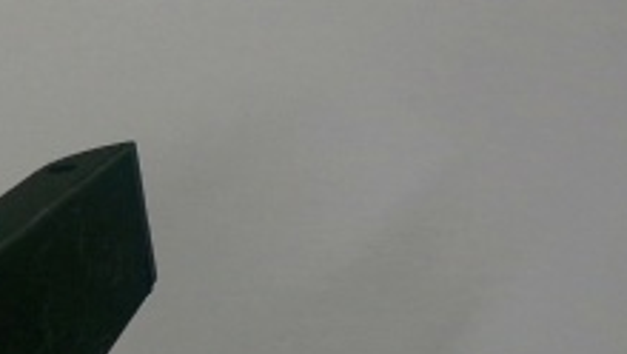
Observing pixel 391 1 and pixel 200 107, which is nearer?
pixel 200 107

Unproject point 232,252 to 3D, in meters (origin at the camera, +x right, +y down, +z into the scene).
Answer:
(-0.027, 0.026, 0.222)

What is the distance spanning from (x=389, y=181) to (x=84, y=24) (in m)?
0.156

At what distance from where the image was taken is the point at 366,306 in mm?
209

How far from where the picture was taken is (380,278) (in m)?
0.215

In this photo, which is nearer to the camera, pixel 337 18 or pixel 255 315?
pixel 255 315

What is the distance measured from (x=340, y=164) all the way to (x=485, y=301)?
7.7 centimetres

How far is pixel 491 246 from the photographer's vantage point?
220mm

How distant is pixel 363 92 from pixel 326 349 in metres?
0.112

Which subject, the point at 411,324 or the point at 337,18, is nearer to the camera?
the point at 411,324

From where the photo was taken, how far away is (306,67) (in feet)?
0.894

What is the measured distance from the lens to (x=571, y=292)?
0.209m

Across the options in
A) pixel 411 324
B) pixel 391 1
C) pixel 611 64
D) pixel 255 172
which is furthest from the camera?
pixel 391 1

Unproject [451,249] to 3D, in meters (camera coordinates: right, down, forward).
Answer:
(0.050, 0.026, 0.220)

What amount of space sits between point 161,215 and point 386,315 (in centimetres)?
8.9

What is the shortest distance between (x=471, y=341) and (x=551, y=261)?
44mm

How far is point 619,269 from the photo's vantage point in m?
0.212

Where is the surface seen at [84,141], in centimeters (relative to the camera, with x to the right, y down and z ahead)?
(-8.7, -1.4, 25.2)

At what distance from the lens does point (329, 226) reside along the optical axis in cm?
22.7

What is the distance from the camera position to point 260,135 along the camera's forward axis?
0.826 ft

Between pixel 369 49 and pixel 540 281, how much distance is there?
12.8 centimetres

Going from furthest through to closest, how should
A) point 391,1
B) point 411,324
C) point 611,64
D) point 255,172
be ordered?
point 391,1
point 611,64
point 255,172
point 411,324

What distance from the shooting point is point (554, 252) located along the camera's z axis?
21.7cm
